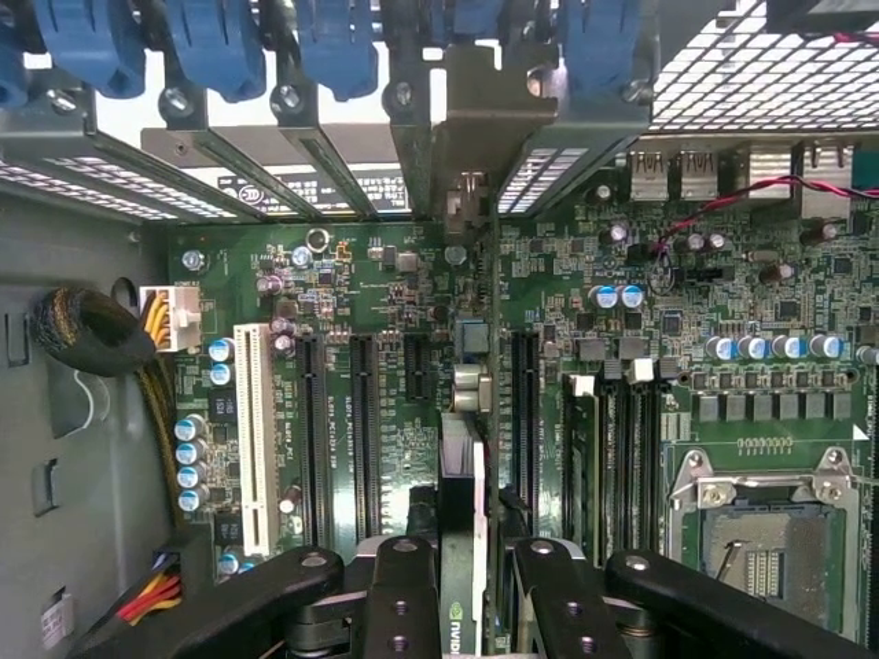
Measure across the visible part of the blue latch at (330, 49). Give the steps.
Physical span ≈ 1.2 cm
Edge pixels: (300, 52), (373, 46)
Span in pixels = sqrt((373 - 300)^2 + (52 - 46)^2) = 73 px
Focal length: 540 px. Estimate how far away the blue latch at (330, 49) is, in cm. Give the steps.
Distance = focal length * physical span / span in pixels = 540 * 1.2 / 73 = 8.9 cm
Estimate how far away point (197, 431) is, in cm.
20.4
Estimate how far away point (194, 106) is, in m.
0.10
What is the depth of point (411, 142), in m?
0.11
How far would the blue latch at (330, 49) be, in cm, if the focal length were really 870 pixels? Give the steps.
Distance = focal length * physical span / span in pixels = 870 * 1.2 / 73 = 14.3 cm
